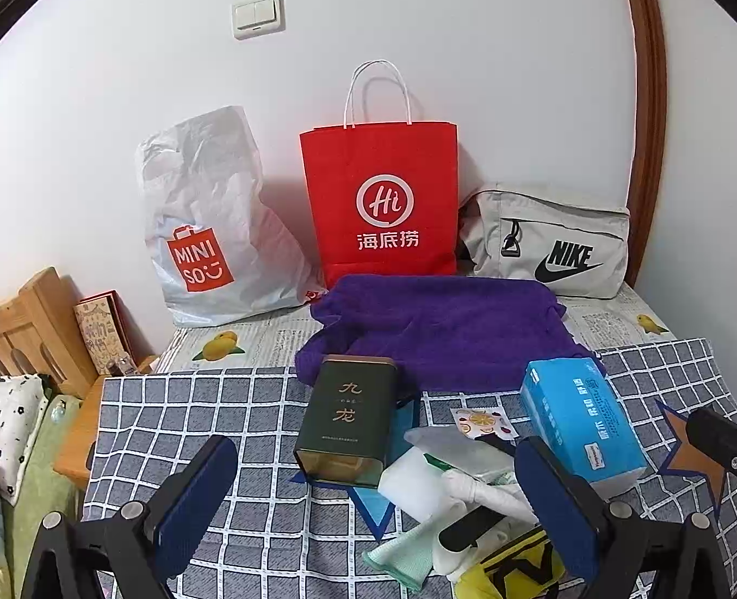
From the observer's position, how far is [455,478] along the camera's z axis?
21.8 cm

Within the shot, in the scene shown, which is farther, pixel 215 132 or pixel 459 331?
pixel 459 331

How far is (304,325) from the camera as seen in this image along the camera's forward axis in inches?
19.87

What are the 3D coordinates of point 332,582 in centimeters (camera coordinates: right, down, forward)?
(-3.1, 22.6, 19.8)

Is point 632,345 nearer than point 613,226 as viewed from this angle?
Yes

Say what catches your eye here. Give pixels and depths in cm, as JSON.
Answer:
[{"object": "mint cloth", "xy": [403, 555], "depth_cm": 19.1}]

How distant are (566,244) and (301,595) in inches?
23.47

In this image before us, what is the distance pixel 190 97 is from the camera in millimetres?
479

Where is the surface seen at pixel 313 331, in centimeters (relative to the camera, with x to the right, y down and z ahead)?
(-8.2, 4.6, 49.0)

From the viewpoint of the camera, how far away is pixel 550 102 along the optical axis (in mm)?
510

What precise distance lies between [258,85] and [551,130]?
1.834 ft

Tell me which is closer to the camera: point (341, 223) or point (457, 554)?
point (457, 554)

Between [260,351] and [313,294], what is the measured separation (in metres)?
0.14

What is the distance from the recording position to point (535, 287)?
1.636ft

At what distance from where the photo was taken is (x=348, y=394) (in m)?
0.30

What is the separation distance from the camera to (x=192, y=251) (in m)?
0.42

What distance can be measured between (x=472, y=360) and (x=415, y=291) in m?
0.16

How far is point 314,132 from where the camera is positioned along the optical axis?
0.44 m
